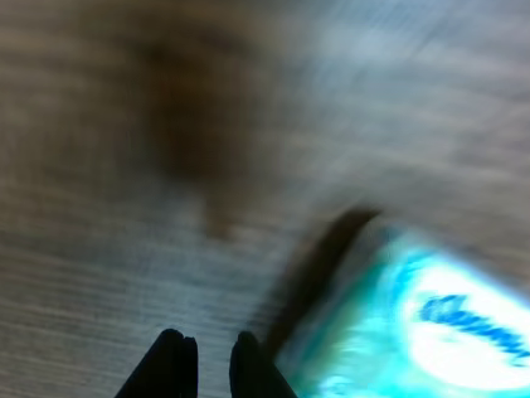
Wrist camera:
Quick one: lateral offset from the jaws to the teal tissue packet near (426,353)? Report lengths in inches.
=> 2.0 in right
